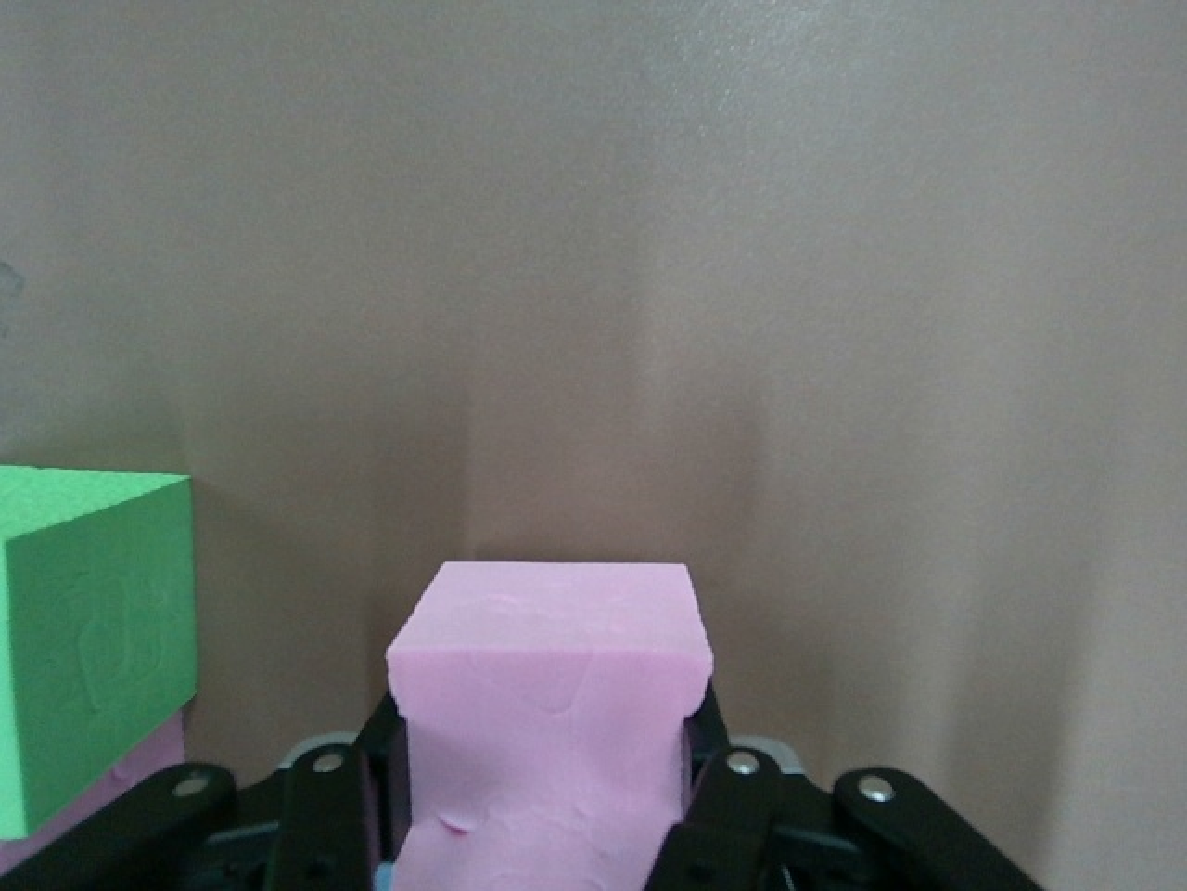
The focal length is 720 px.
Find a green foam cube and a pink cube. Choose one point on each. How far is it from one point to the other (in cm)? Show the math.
Green foam cube: pixel (84, 641), depth ~ 15.1 cm
Pink cube: pixel (551, 723), depth ~ 13.3 cm
Difference in the image plane ~ 10.1 cm
Depth difference = 15.1 - 13.3 = 1.8 cm
Distance = sqrt(difference in the image plane**2 + depth difference**2) = sqrt(10.1**2 + 1.8**2) = 10.3 cm
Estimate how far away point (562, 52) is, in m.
0.170
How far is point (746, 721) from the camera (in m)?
0.195
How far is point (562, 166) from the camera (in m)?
0.174
